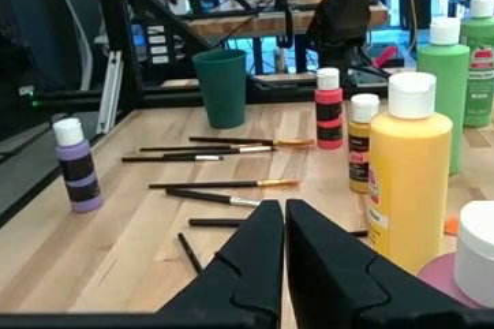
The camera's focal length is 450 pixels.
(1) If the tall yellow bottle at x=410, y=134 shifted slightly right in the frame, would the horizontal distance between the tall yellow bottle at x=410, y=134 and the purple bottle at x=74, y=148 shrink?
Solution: no
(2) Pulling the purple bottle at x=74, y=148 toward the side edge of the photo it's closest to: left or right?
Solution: left
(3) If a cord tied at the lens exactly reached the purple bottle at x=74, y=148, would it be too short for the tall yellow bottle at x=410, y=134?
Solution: no
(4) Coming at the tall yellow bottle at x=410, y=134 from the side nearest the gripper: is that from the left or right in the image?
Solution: left
